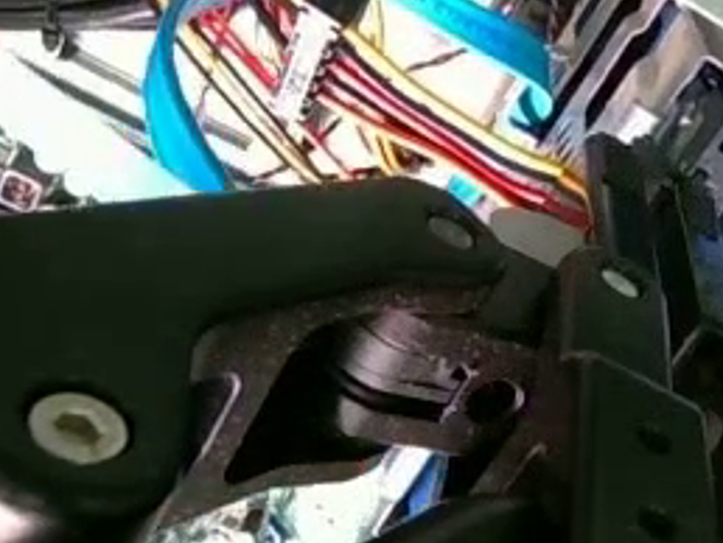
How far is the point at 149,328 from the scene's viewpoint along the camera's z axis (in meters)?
0.084

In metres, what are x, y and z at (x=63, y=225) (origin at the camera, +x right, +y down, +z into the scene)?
(-0.023, -0.004, 0.091)

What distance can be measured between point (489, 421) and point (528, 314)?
12mm

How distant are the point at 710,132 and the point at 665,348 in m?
0.060

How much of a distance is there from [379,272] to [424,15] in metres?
0.108

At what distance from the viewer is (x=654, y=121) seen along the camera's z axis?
0.166 metres

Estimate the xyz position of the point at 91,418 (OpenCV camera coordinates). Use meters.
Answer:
(-0.017, 0.009, 0.075)

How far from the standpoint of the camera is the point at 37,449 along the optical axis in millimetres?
71

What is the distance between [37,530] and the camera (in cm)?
6.9

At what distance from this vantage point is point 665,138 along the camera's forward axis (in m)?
0.167

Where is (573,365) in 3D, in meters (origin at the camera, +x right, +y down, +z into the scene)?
(0.020, 0.009, 0.101)

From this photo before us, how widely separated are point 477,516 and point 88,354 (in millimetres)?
32

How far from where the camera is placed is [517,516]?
0.291ft

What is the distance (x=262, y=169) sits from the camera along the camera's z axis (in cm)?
32.1

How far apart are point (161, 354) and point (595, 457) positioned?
0.111 feet

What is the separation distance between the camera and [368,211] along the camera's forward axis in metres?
0.112

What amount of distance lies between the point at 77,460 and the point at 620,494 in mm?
39

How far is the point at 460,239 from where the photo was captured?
11.8 cm
